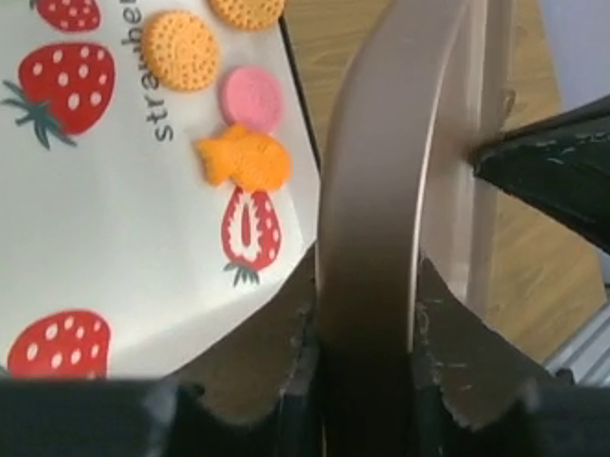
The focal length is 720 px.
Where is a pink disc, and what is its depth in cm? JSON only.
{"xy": [249, 91], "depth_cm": 44.5}
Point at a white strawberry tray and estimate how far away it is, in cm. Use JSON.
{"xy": [11, 255], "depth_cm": 32.8}
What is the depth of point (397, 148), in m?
0.093
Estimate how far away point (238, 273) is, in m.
0.426
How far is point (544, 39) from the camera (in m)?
0.818
